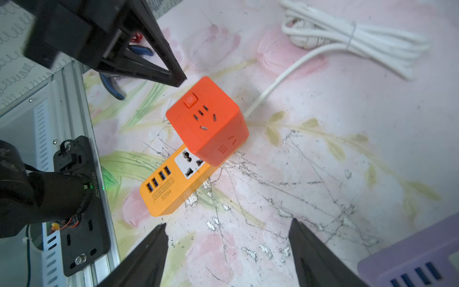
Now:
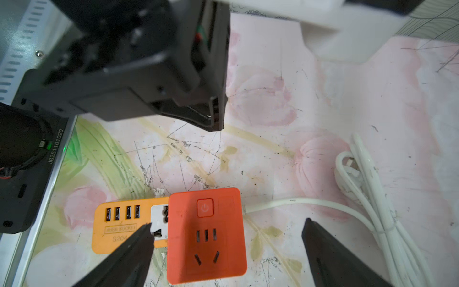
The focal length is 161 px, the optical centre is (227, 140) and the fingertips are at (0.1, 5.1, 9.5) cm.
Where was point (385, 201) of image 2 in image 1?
[335, 19]
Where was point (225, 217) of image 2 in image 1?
[207, 94]
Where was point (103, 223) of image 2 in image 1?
[150, 194]
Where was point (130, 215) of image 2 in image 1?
[164, 176]
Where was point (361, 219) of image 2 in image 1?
[330, 47]
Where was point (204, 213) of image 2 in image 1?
[191, 102]
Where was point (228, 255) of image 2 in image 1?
[222, 111]
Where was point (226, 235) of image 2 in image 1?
[214, 103]
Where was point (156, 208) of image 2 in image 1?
[178, 157]
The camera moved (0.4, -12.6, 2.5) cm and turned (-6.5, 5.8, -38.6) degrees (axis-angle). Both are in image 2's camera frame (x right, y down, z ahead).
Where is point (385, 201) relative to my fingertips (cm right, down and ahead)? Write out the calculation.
Same point in image 1: (335, 19)
Lens distortion: small, but non-square pixels can throw off triangulation
Depth ≈ 19.7 cm
Right of the camera ≈ 19.5 cm
Down from the camera ≈ 6.9 cm
Offset = (right, down, depth) - fingertips = (19.5, 6.9, 19.7) - (0.1, 5.1, 9.5) = (19.4, 1.8, 10.2) cm
Between the fingers? no
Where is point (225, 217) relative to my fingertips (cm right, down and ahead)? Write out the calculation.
Same point in image 1: (207, 94)
Lens distortion: small
Without the rotation = (207, 94) rotated by (6.5, -5.8, 38.6) degrees = (231, 66)
Shift in y = 66 - 217 = -151 px
Pixels from centre = 66 - 140 = -74 px
Depth = (focal length * move down - pixels from centre * move ahead) / shift = (161 * (-12.6) - (-74) * 2.5) / (-151) = (-2028.6 - (-185)) / (-151) = -1843.6 / (-151) = 12.2 cm
Right of the camera ≈ -0.1 cm
Down from the camera ≈ 5.4 cm
Offset = (right, down, depth) - fingertips = (-0.1, 5.4, 12.2) - (0.1, 5.1, 9.5) = (-0.2, 0.3, 2.7) cm
Between the fingers? no
